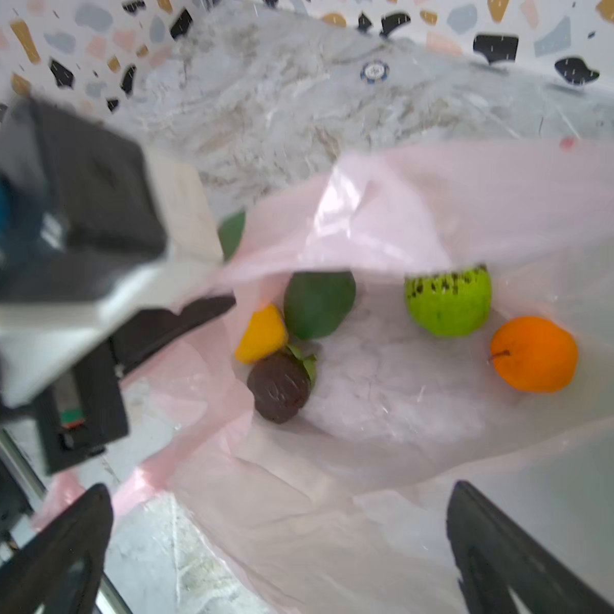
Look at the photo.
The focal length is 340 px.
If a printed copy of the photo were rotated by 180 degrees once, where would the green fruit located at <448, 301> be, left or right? left
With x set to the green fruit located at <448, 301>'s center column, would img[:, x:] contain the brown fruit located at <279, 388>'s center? no
